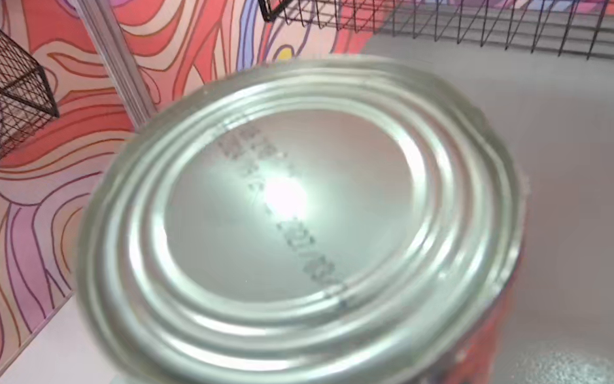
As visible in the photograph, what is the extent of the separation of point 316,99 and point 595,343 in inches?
5.36

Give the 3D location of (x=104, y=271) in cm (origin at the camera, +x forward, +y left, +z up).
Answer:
(6.7, 3.2, -1.2)

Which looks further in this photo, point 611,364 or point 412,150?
point 611,364

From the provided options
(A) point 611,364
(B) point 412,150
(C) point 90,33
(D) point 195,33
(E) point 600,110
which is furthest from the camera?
(C) point 90,33

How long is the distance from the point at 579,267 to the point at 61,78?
0.71 meters

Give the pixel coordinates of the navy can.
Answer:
(305, 229)

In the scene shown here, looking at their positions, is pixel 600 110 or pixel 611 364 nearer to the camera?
pixel 611 364

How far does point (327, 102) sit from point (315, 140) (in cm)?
1.0

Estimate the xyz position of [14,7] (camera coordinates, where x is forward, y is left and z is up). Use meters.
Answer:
(0.590, 0.392, 0.227)

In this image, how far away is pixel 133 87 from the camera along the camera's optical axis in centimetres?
75.0

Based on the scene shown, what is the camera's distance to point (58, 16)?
641 mm

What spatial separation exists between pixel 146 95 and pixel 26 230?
11.22 inches

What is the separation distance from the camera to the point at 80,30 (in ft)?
2.21

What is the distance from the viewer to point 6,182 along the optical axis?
2.024ft

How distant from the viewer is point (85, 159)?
0.72m

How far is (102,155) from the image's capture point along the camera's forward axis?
0.75m

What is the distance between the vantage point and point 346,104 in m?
0.09

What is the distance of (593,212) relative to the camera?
192 mm
